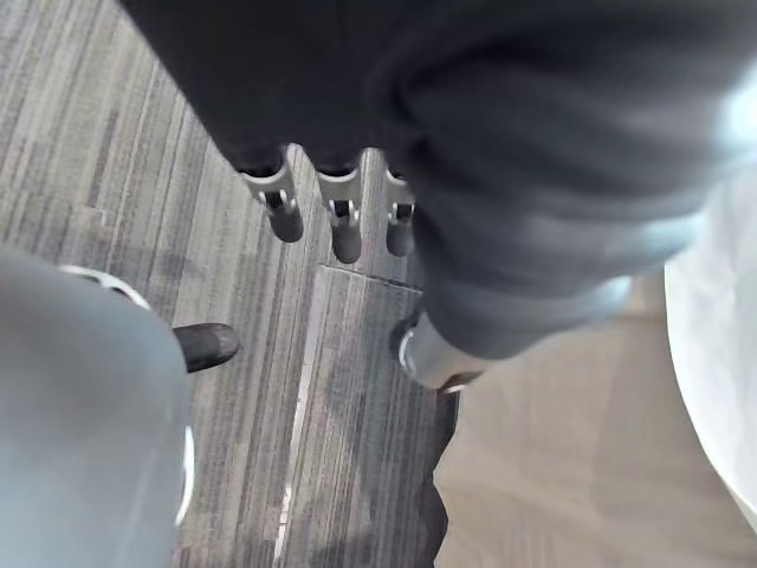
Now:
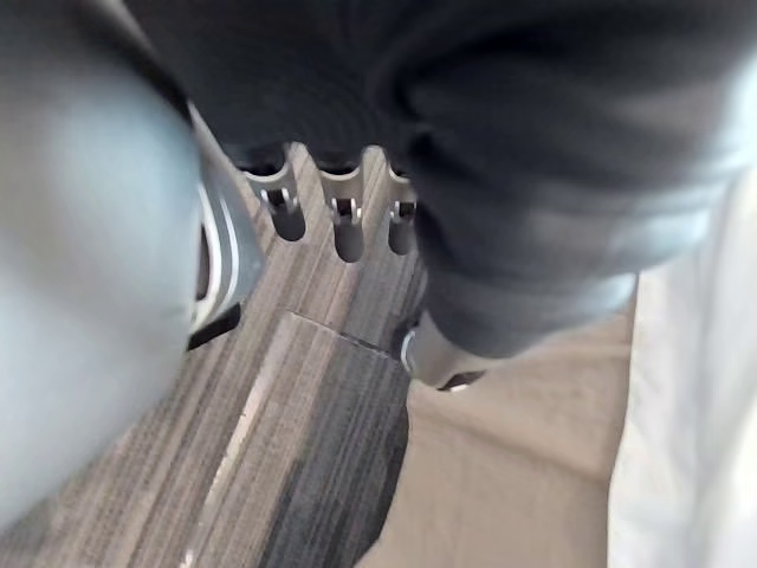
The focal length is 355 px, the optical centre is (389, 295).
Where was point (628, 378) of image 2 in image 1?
hidden
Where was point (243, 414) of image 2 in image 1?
[304, 363]
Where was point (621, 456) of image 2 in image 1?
[664, 295]
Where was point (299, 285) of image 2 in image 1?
[324, 239]
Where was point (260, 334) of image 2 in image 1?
[301, 290]
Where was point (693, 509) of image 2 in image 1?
[733, 312]
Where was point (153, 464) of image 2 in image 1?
[239, 418]
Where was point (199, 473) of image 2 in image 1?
[280, 419]
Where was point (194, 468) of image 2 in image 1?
[274, 415]
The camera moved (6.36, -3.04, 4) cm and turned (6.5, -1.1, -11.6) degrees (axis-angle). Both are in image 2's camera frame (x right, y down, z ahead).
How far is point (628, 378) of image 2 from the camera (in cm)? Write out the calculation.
Same point in image 1: hidden, so can't triangulate
Depth: about 26.0 cm
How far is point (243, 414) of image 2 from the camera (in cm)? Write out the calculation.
Same point in image 1: (304, 363)
Lens distortion: small
Without the rotation = (304, 363) rotated by (-6.5, 1.1, 11.6) degrees = (293, 387)
Parallax in x = 293 - 243 = 50 px
Pixels from centre = 293 - 389 = -96 px
Depth = (focal length * move right - pixels from centre * move ahead) / parallax = (355 * 6.36 - (-96) * 4) / 50 = (2257.8 - (-384)) / 50 = 2641.8 / 50 = 52.8 cm
